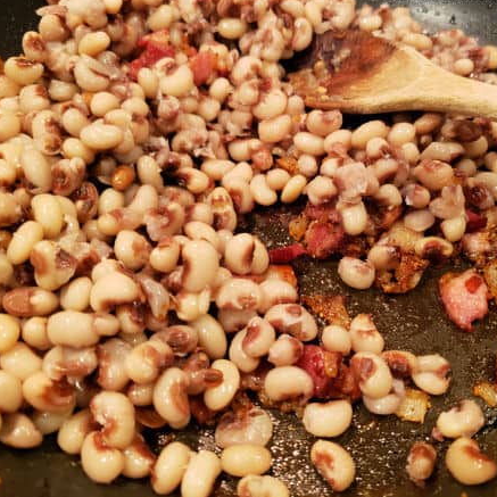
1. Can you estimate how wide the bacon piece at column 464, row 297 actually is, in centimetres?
1.1 centimetres
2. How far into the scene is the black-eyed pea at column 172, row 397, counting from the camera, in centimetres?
19.6 centimetres
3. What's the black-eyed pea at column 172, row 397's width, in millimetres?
7 millimetres
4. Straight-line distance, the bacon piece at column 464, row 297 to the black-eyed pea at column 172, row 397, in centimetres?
7.8 centimetres
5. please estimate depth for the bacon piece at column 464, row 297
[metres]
0.225 metres
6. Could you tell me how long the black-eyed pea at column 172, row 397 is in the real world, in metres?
0.013 metres
